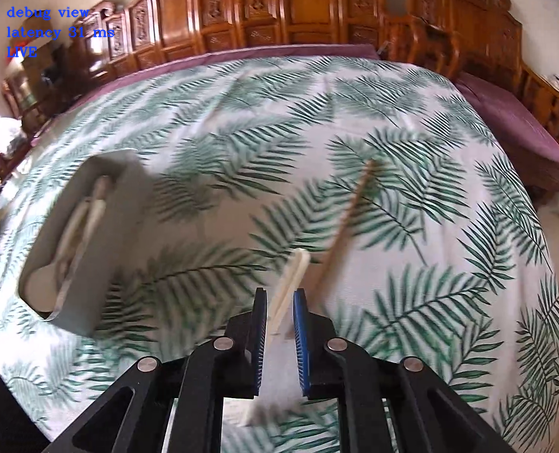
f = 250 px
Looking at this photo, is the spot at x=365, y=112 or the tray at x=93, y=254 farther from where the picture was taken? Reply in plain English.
Looking at the spot at x=365, y=112 and the tray at x=93, y=254, the one further back is the spot at x=365, y=112.
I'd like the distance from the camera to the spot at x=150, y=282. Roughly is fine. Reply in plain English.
From the look of it, the spot at x=150, y=282 is 20 centimetres from the camera.
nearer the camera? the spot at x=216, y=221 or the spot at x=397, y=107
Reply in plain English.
Depth-wise, of the spot at x=216, y=221 and the spot at x=397, y=107, the nearer is the spot at x=216, y=221.
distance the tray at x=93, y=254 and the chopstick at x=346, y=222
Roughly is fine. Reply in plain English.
The tray at x=93, y=254 and the chopstick at x=346, y=222 sit about 24 centimetres from each other.
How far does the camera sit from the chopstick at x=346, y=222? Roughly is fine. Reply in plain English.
The picture puts the chopstick at x=346, y=222 at a depth of 22 centimetres.
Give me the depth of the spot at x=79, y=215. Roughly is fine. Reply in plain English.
Along the camera's viewing axis, the spot at x=79, y=215 is 24 centimetres out.
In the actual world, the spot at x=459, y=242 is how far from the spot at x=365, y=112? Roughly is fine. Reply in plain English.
The 3D distance between the spot at x=459, y=242 and the spot at x=365, y=112 comes to 23 centimetres.
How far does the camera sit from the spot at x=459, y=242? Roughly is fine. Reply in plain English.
The camera sees the spot at x=459, y=242 at a depth of 20 centimetres.
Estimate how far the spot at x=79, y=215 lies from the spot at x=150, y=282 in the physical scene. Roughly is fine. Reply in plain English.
The 3D distance between the spot at x=150, y=282 and the spot at x=79, y=215 comes to 16 centimetres.
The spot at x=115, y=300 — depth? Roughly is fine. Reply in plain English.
In this image, the depth of the spot at x=115, y=300 is roughly 20 centimetres.
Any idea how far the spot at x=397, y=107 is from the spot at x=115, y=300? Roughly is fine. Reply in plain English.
The estimated distance from the spot at x=115, y=300 to the spot at x=397, y=107 is 46 centimetres.
